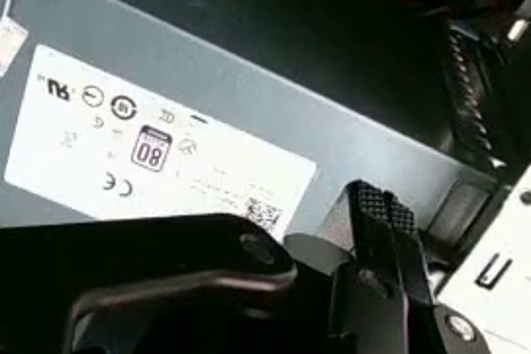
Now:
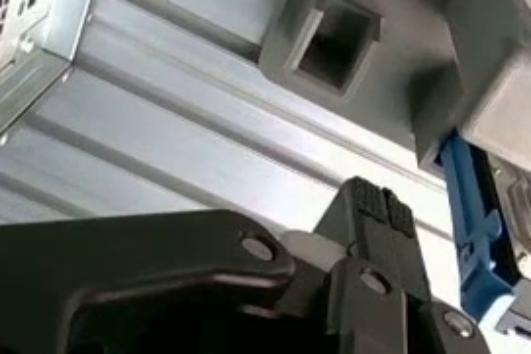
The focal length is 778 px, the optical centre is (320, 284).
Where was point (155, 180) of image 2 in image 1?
hidden
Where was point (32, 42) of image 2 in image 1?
hidden
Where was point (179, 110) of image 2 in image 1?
hidden
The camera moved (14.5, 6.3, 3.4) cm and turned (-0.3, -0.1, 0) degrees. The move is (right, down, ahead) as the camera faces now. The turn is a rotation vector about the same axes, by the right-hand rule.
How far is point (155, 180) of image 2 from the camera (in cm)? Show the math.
Match in image 1: hidden, so can't triangulate
Depth by eye ≈ 39.2 cm
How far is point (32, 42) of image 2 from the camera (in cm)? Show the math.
Match in image 1: hidden, so can't triangulate
Depth by eye ≈ 32.6 cm
